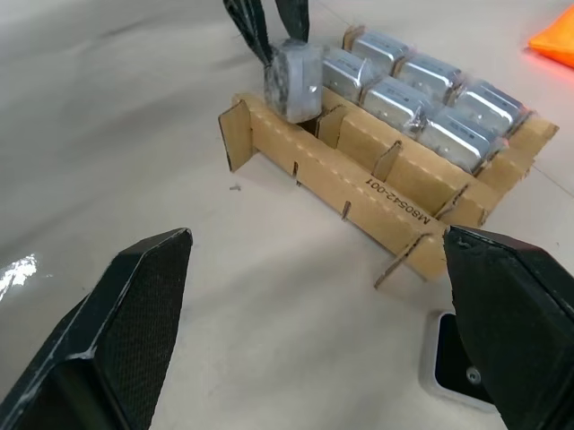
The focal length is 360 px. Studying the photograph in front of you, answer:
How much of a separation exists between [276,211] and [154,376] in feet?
0.593

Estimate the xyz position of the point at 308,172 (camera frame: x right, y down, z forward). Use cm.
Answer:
(1.7, -2.8, 23.9)

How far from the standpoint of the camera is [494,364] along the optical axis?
74mm

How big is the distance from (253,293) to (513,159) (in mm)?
185

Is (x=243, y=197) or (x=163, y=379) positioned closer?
(x=163, y=379)

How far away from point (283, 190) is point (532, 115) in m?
0.178

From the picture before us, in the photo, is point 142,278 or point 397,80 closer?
point 142,278

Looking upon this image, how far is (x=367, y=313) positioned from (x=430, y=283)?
4.6 centimetres

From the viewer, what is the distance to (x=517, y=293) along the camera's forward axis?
67 millimetres

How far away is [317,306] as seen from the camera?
21.1 cm

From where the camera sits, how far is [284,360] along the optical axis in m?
0.194

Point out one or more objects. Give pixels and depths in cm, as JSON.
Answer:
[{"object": "cardboard divider tray", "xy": [378, 184], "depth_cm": 21.9}]

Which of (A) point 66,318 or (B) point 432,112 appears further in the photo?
(B) point 432,112

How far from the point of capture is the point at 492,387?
7.4 centimetres

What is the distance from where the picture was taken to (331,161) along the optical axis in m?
0.227

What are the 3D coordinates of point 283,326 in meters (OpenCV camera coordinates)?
(0.000, 0.065, 0.205)

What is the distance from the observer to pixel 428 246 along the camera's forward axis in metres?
0.195

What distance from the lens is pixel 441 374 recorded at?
175mm
